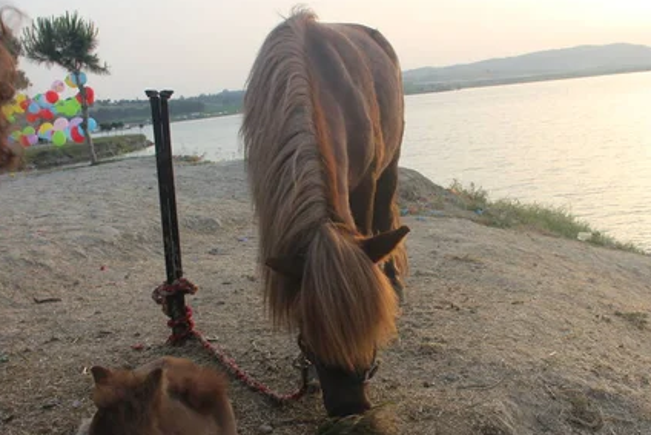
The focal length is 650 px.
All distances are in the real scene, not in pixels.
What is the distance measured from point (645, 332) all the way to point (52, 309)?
5.24 meters

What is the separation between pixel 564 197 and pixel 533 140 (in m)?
14.1

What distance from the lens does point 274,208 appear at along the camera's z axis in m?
3.42

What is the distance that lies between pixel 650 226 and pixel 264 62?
12.6 metres

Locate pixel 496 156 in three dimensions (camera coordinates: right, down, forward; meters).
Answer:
(6.77, -2.43, 25.73)

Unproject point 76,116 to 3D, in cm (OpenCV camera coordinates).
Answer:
(-826, -335, 2160)

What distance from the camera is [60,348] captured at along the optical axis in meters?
4.49

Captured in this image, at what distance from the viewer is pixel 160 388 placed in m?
2.32

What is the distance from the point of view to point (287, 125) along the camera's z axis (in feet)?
11.9

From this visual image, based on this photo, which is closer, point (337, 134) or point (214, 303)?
point (337, 134)

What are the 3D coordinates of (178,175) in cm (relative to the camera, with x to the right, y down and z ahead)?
(-305, -86, 1356)

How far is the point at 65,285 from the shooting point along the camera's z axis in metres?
6.12

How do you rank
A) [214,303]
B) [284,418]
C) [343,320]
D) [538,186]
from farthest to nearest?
[538,186]
[214,303]
[284,418]
[343,320]

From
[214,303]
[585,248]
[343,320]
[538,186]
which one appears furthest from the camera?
[538,186]

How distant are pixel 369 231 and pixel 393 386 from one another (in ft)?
3.69

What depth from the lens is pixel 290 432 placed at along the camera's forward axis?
133 inches

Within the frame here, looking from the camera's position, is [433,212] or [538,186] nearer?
[433,212]

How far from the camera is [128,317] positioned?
16.9ft

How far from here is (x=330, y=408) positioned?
3.18 m

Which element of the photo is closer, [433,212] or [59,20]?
[433,212]

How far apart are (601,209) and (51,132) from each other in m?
15.8

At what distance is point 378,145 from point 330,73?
2.38ft

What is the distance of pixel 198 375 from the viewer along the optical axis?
2932mm
